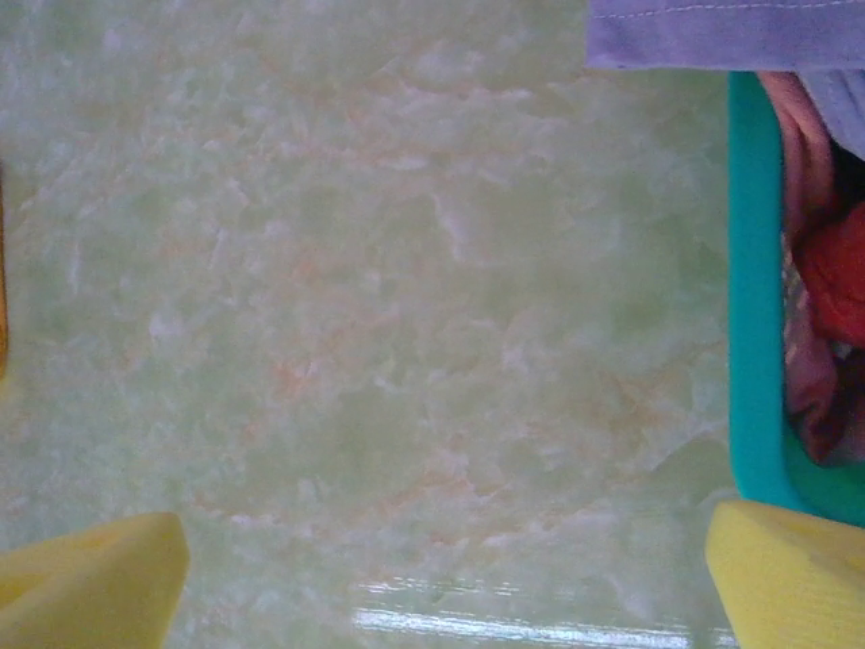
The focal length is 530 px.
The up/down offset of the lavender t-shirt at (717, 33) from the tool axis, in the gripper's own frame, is 83 mm up.
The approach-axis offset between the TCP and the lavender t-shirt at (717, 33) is 74 mm.
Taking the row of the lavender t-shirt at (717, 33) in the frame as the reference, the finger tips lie below it.
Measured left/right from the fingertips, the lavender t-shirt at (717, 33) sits 66 mm right.
